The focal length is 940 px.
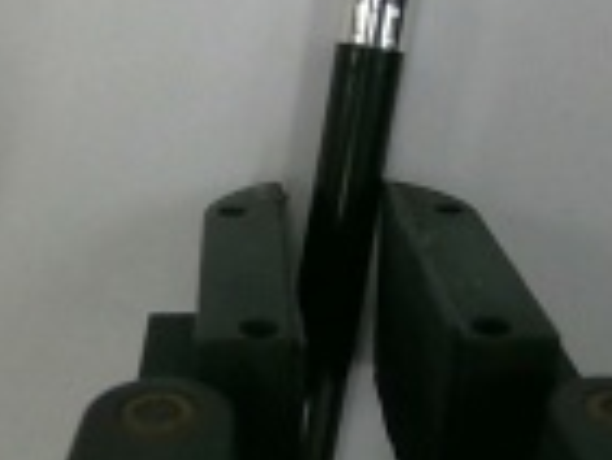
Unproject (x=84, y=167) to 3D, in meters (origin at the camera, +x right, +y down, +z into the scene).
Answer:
(-0.025, -0.007, 0.106)

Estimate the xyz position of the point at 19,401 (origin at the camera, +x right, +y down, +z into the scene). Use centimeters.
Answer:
(-3.4, 2.0, 11.0)

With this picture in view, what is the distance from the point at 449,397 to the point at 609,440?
0.041ft

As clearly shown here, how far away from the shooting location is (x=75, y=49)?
103mm

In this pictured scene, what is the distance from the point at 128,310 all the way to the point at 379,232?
0.032 metres

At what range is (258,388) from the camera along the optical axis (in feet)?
0.236

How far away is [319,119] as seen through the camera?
0.333ft

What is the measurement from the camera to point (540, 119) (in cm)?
10.6

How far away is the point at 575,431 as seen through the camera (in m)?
0.065

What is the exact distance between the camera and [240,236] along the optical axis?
8.6 cm

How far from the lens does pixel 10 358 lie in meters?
0.109

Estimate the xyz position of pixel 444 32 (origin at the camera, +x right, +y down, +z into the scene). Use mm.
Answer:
(15, -22, 104)

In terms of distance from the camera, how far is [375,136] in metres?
0.100

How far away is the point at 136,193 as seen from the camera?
10.6 cm
